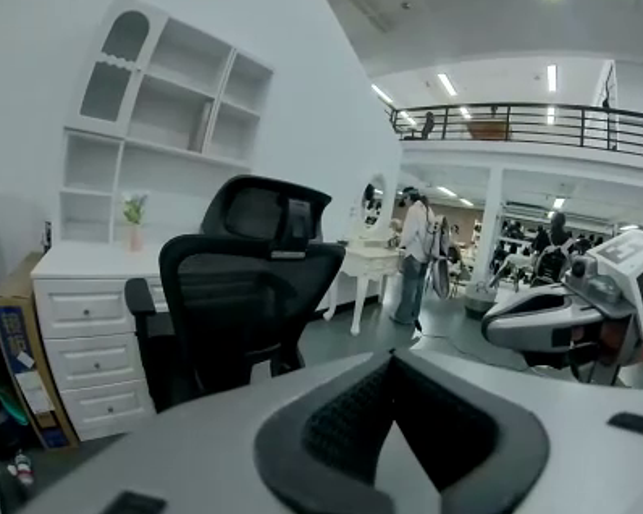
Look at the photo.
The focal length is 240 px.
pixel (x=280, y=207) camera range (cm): 58.9
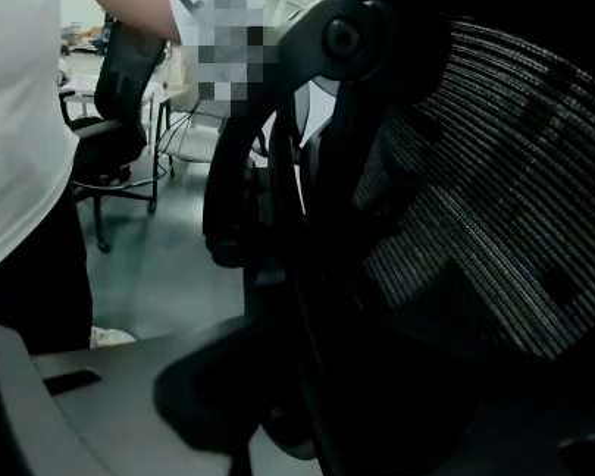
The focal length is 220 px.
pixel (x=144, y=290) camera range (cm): 94.7
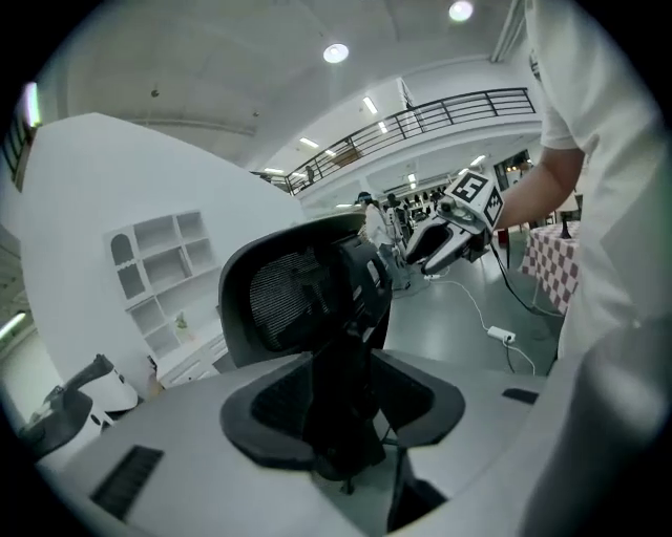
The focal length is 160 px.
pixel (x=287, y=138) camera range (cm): 485.9
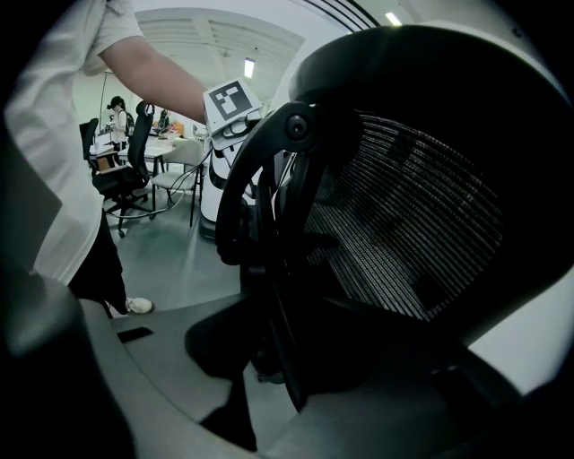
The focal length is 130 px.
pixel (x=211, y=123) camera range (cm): 15.9
